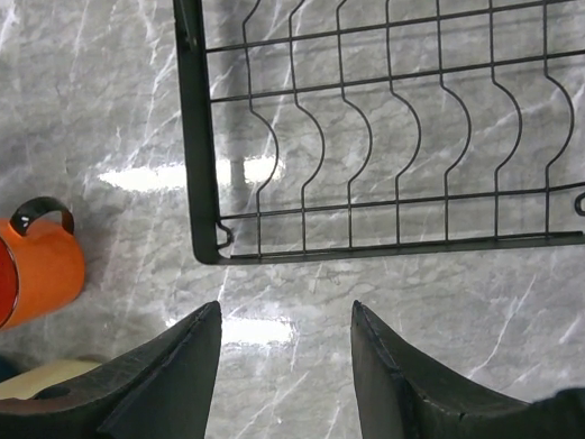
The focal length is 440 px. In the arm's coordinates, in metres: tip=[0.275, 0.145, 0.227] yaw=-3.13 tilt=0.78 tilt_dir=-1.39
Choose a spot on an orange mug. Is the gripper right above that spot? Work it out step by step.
Orange mug: at (27, 256)
Going straight down, the gripper lands at: (338, 257)
Error right in the picture ≈ -0.224 m
Error up in the picture ≈ 0.004 m
Picture right, in the arm's axes = (cos(yaw), sin(yaw)) = (cos(-3.13), sin(-3.13)) = (-1.000, -0.012)
Picture up, in the arm's axes = (-sin(yaw), cos(yaw)) = (0.012, -1.000)
Move = error right × picture right + error up × picture up = -0.224 × (-1.000, -0.012) + 0.004 × (0.012, -1.000) = (0.224, -0.001) m
Goal = tip + move = (0.275, 0.145) + (0.224, -0.001) = (0.499, 0.144) m
Distance to move = √(0.224² + (-0.001)²) = 0.224 m
Lined up (within 0.02 m)? 0.224 ≥ 0.02, so no
